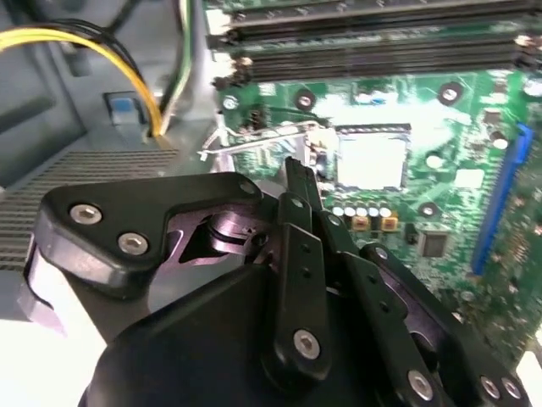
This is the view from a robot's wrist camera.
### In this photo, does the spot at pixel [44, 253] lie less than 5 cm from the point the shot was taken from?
No

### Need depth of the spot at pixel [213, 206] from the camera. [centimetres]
Estimated at 10.0 cm.

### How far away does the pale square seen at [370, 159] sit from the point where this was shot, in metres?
It's about 0.195 m away.

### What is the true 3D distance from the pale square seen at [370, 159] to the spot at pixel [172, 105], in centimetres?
I'd say 11.9 cm.

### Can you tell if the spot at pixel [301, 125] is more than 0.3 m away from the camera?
No

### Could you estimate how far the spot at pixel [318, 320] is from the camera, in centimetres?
Roughly 7.0 cm.

